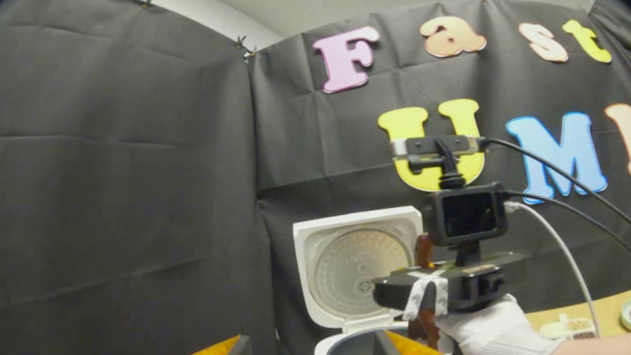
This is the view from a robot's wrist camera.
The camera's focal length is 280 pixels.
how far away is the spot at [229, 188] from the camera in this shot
Approximately 100.6 cm
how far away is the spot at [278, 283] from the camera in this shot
Approximately 103.9 cm
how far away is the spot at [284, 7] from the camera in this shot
Approximately 222.2 cm
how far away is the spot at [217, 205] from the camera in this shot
Approximately 93.6 cm
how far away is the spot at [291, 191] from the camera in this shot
Approximately 109.1 cm
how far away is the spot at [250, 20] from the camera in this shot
Approximately 228.5 cm
